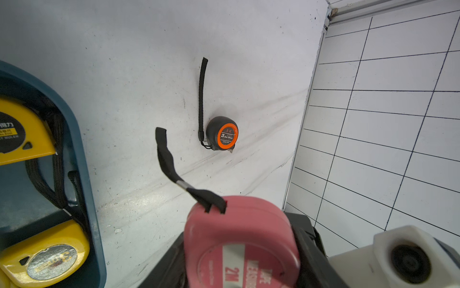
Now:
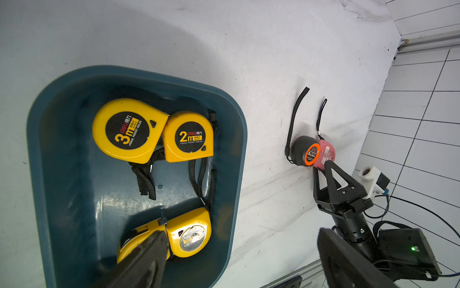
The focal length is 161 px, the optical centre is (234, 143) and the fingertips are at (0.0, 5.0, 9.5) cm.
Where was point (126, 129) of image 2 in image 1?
out of view
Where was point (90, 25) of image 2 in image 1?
out of view
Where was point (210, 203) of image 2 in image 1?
[83, 213]
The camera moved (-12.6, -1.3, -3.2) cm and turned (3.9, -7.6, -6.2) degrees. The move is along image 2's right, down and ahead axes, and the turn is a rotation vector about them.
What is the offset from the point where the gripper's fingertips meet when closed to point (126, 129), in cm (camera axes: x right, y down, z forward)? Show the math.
In image 1: out of view, so can't triangulate
Estimated depth ≈ 15.0 cm
Right of the camera = (x − centre x) × depth ÷ focal length = (126 − 234) × 15.0 ÷ 161 = -10.1 cm
Down from the camera = (y − centre y) × depth ÷ focal length = (129 − 143) × 15.0 ÷ 161 = -1.3 cm
From the fingertips = (right, down, depth) − fingertips = (-10.1, -1.3, 15.0) − (0.0, 5.0, 9.5) = (-10.1, -6.3, 5.5) cm
Between the fingers? no
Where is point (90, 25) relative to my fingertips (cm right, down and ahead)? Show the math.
In image 1: out of view, so can't triangulate
Estimated depth ≈ 14.2 cm
Right of the camera ≈ -12.8 cm
Down from the camera ≈ -9.7 cm
From the fingertips = (right, down, depth) − fingertips = (-12.8, -9.7, 14.2) − (0.0, 5.0, 9.5) = (-12.8, -14.7, 4.7) cm
Between the fingers? no
